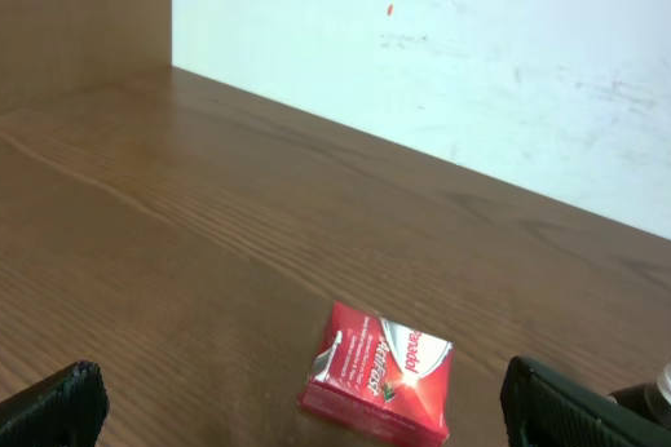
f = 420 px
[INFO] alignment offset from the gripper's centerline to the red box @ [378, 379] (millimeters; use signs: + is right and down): +50, +115
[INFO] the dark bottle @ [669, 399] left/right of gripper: right
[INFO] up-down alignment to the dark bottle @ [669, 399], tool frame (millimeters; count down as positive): +82
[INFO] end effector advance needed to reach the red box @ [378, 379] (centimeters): 11.5
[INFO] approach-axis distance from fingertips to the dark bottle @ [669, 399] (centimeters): 6.9
